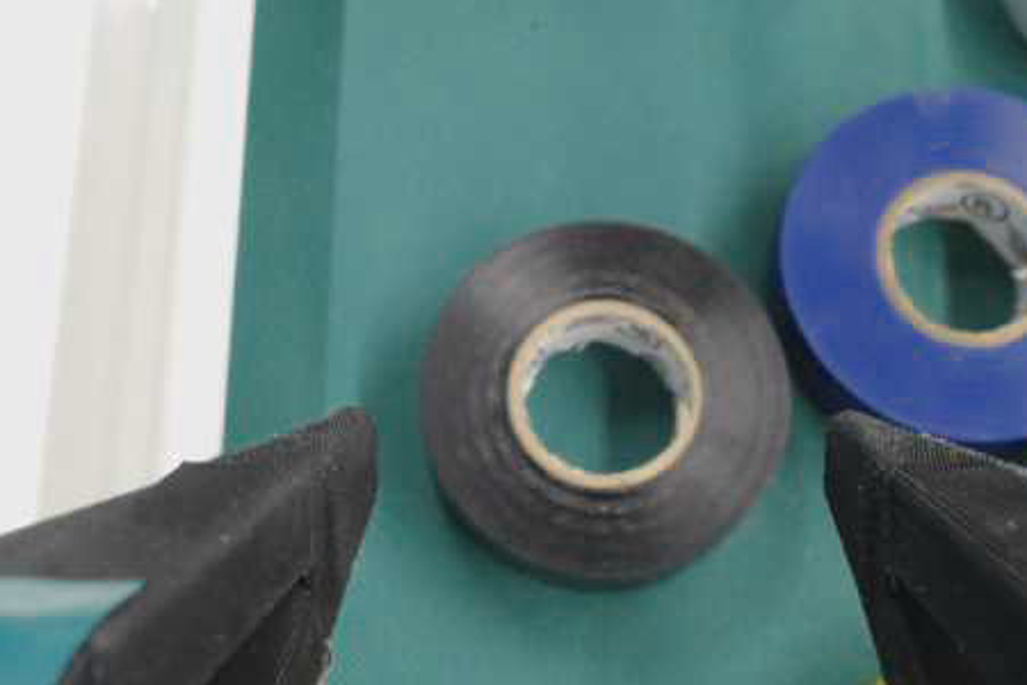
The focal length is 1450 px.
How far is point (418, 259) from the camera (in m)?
0.30
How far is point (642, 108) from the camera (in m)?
0.31
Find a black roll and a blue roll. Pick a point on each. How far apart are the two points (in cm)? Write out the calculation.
Black roll: pixel (567, 288), depth: about 28.1 cm
Blue roll: pixel (982, 158), depth: about 29.5 cm
Offset in the image plane: about 8.9 cm
Depth offset = 29.5 - 28.1 = 1.4 cm
Distance = sqrt(offset in the image plane^2 + depth offset^2) = sqrt(8.9^2 + 1.4^2) = 9.0 cm
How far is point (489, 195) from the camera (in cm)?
30.4
